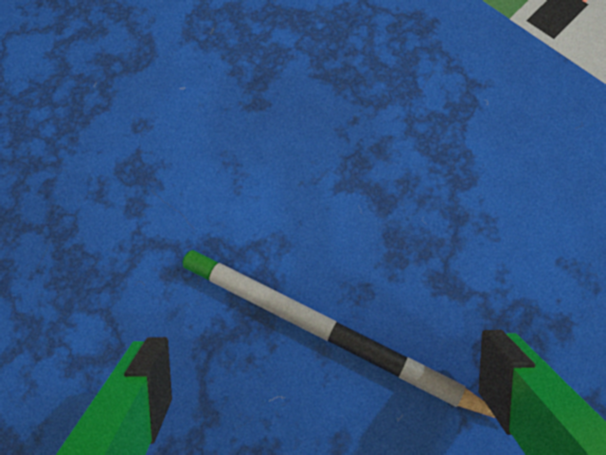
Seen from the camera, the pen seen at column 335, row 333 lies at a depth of 18.8 cm.
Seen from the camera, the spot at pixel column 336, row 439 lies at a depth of 18.4 cm.
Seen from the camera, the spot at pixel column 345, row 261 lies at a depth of 20.4 cm.
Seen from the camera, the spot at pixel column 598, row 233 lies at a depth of 20.1 cm.
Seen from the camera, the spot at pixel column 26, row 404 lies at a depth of 19.5 cm.
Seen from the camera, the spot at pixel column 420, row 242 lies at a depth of 20.5 cm.
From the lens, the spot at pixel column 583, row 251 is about 19.9 cm away.
